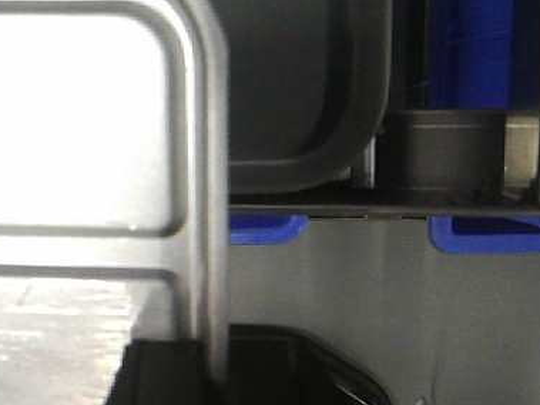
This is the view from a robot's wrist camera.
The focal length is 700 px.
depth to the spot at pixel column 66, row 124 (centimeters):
12
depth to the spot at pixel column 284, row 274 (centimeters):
102
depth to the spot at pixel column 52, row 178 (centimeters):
13
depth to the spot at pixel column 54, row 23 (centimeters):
12
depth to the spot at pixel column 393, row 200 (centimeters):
26
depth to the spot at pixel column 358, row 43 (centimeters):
25
